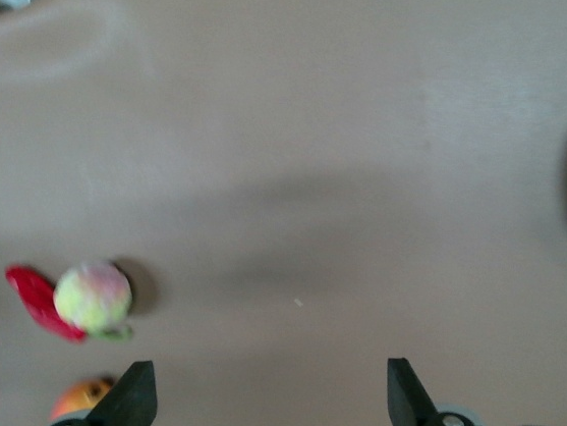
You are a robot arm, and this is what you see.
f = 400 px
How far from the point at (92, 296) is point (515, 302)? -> My estimate is 44.5 cm.
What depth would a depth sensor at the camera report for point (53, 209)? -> About 49.5 cm from the camera.
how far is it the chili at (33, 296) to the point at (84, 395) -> Just about 13.9 cm.
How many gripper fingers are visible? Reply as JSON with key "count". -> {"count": 2}
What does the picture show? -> A gripper's two dark fingers are over a plain greyish surface, with a long red object, a fuzzy multicoloured ball and a partly hidden orange object at the left.
